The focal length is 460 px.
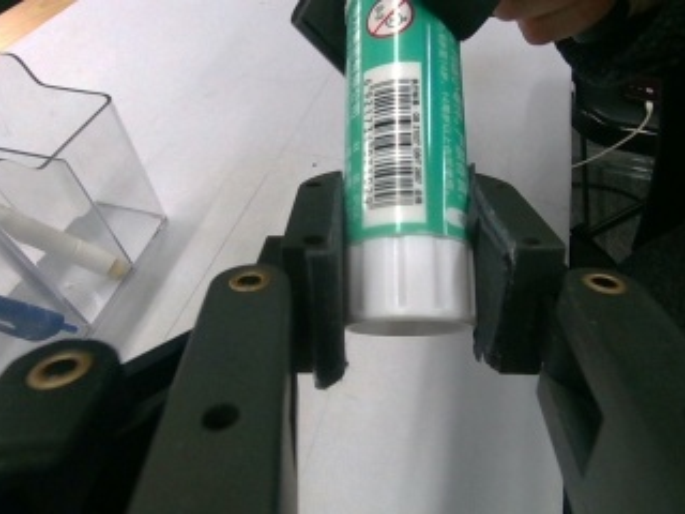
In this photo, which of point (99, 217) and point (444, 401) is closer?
point (444, 401)

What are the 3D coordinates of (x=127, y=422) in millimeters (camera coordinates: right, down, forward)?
(-28, 22, 63)

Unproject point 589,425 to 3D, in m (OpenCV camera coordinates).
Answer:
(0.037, 0.025, 0.067)

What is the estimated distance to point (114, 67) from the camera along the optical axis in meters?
0.416

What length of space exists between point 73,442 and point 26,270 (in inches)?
7.31

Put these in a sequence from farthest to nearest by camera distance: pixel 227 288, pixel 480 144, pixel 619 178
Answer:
pixel 619 178 > pixel 480 144 > pixel 227 288

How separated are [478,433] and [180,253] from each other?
19.1 cm

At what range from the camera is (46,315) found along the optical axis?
219mm

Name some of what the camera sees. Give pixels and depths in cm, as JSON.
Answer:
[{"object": "green barrel", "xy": [403, 129], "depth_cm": 9.6}]

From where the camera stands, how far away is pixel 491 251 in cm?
8.4

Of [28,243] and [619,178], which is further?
[619,178]

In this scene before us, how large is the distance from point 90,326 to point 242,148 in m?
0.156

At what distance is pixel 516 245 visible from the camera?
75 mm

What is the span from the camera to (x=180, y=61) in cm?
41.7

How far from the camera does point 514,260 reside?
0.075 meters

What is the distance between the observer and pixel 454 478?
0.638 ft

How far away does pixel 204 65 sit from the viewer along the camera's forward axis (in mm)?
412

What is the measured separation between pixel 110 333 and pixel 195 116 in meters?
0.189
